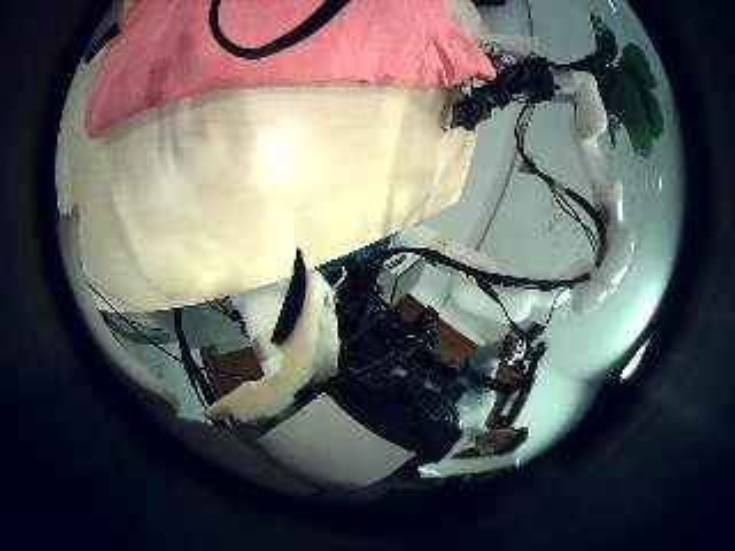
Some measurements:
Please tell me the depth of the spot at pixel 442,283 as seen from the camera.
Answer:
Estimated at 1.382 m.
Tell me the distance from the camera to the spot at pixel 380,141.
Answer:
Depth: 0.300 m.
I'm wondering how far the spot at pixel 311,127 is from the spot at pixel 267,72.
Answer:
Roughly 0.087 m in a straight line.
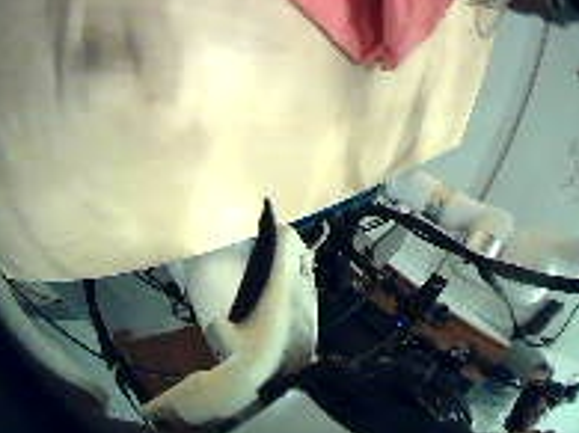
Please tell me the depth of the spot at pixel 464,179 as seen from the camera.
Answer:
Estimated at 1.036 m.
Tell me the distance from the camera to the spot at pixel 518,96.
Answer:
Depth: 0.587 m.
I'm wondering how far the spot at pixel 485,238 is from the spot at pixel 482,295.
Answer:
Roughly 1.425 m in a straight line.
